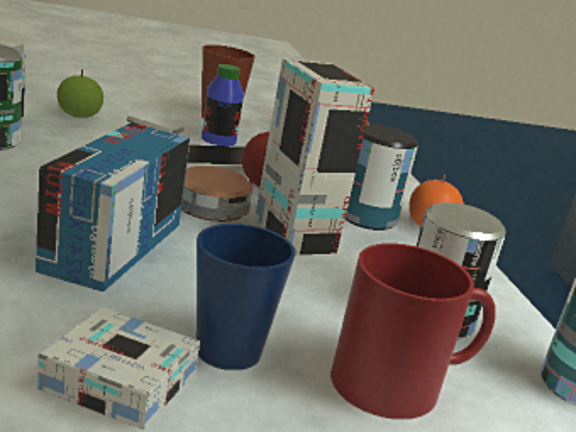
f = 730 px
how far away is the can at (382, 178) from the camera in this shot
In camera coordinates, the can at (382, 178) has a depth of 83.6 cm.
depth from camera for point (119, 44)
The z-distance from the camera to point (119, 44) is 150.2 cm.
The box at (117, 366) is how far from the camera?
From the viewpoint of this photo, the box at (117, 366) is 49.7 cm away.
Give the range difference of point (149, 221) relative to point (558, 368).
Relative to point (558, 368), point (149, 221) is further back by 10.1 cm.
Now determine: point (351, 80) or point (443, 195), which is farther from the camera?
Measured from the camera, the farther of point (351, 80) and point (443, 195) is point (443, 195).
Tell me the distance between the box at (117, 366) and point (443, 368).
distance from the box at (117, 366) to point (443, 368) is roughly 23.4 cm
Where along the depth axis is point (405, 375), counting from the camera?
In this image, the depth of point (405, 375) is roughly 52.4 cm.
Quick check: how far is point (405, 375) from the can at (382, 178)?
In the real scene, point (405, 375) and the can at (382, 178) are separated by 35.1 cm, point to point.
